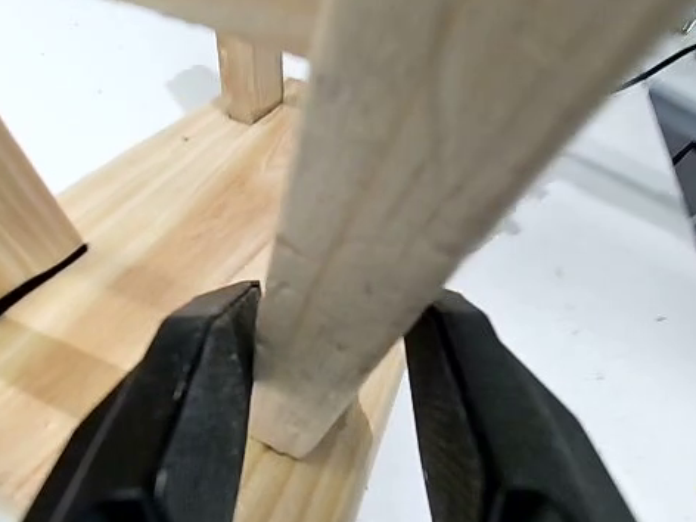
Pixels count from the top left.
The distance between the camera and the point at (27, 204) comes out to 15.6cm.
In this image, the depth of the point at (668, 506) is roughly 19.2cm.
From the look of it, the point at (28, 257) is 16.0cm from the camera.
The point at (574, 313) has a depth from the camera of 26.0cm.
